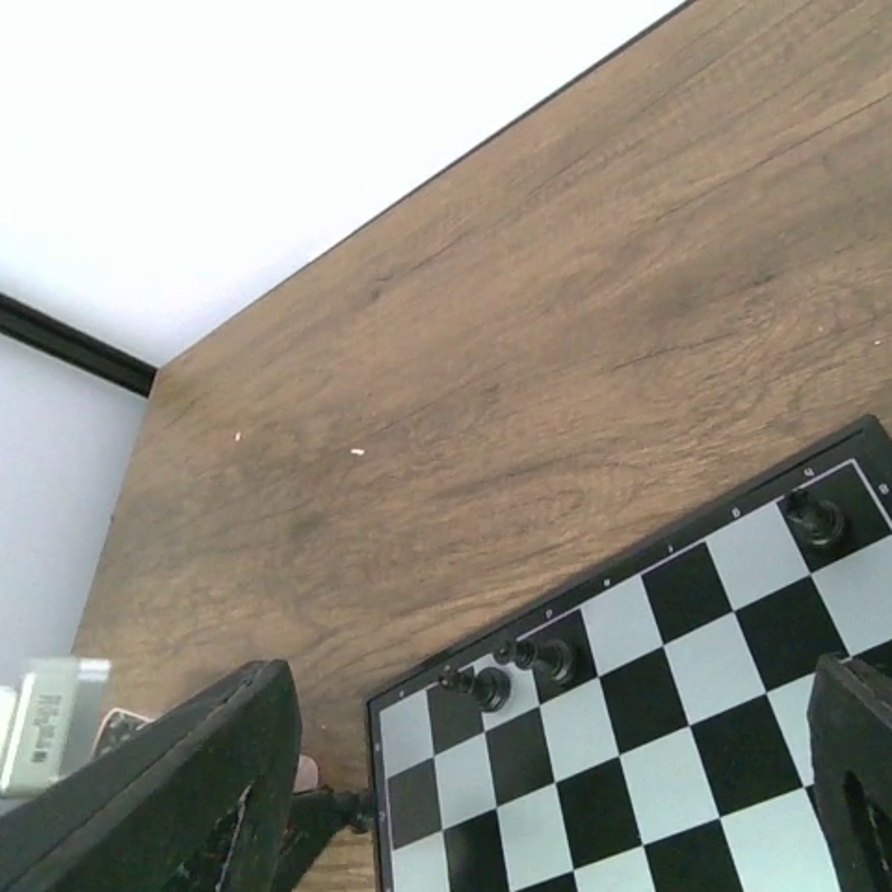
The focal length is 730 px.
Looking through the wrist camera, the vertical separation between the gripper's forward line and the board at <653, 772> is 15.0 centimetres down.
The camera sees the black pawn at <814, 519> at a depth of 24.8 centimetres.
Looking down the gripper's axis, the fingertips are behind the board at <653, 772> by 11.8 centimetres.
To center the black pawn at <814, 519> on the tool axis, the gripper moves 9.0 centimetres right and 5.6 centimetres down.
